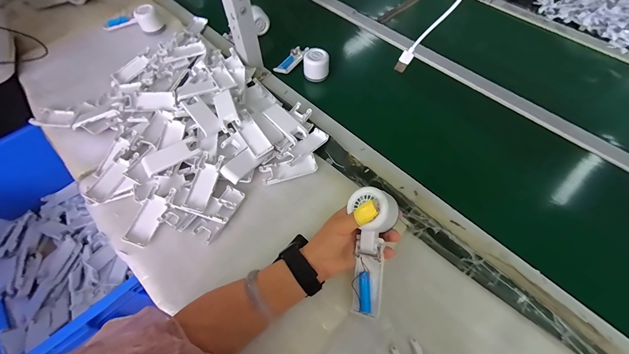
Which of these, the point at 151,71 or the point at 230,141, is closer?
the point at 230,141

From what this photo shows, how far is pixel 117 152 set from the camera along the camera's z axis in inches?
19.86

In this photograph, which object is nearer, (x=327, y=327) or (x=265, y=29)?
(x=327, y=327)

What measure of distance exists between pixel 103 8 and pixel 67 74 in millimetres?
290

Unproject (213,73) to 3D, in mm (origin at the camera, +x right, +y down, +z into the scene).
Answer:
(-220, -225, 608)

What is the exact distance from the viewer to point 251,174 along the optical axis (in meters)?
0.52

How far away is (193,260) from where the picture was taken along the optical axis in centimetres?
44.8

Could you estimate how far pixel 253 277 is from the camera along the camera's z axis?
0.38m

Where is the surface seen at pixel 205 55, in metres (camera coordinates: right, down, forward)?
(-0.245, -0.271, 0.625)

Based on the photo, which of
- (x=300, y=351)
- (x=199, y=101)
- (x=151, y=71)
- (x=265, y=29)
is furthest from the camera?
(x=265, y=29)

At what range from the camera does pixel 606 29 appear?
0.71 m

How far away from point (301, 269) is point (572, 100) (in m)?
0.79

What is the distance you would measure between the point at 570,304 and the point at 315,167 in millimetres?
440

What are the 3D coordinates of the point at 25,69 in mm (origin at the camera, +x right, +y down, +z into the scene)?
(-687, -255, 663)

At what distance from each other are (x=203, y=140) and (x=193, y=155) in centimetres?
4.1

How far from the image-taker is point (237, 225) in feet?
1.57

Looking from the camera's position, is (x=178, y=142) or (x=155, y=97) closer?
(x=178, y=142)

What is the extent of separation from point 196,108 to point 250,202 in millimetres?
223

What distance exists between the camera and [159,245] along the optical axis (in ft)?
1.48

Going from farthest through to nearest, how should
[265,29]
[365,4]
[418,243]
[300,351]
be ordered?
1. [365,4]
2. [265,29]
3. [418,243]
4. [300,351]

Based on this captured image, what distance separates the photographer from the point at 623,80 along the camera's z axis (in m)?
0.65

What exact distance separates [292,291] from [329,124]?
1.102 feet

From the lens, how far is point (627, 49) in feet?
2.27
